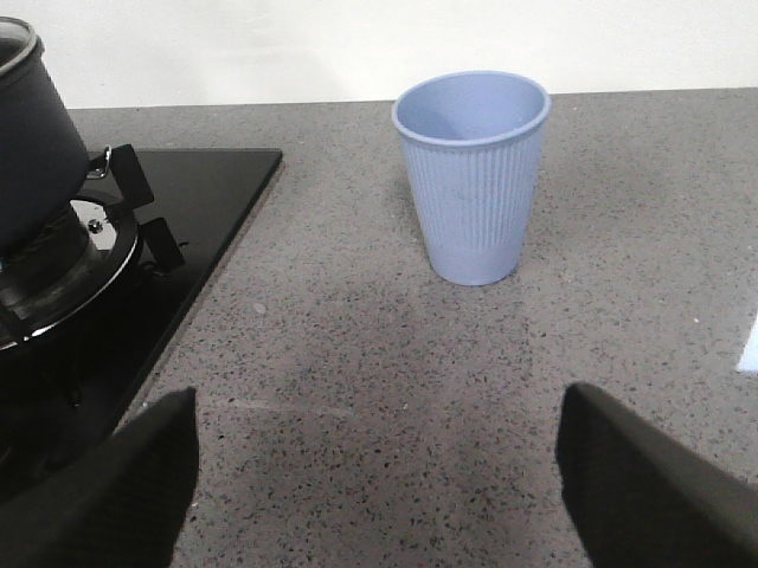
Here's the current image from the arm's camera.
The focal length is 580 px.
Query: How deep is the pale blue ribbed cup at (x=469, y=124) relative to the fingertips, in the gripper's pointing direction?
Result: 253 millimetres.
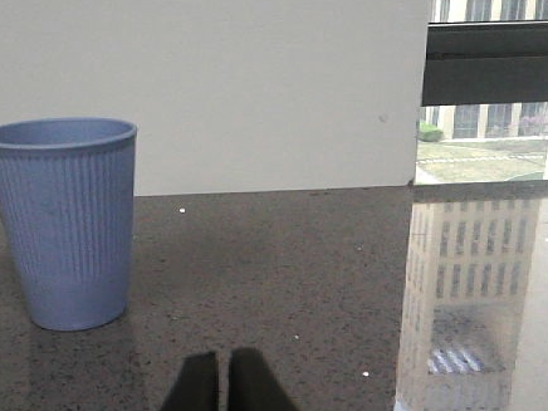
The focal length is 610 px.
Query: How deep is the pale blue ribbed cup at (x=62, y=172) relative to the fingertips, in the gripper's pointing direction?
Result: 190 millimetres.
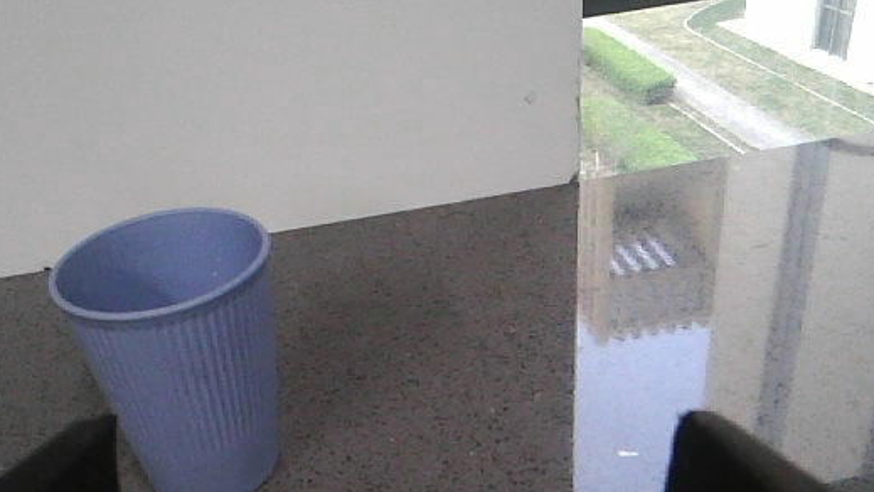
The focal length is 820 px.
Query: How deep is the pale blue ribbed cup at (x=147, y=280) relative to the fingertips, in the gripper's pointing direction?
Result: 224 millimetres.
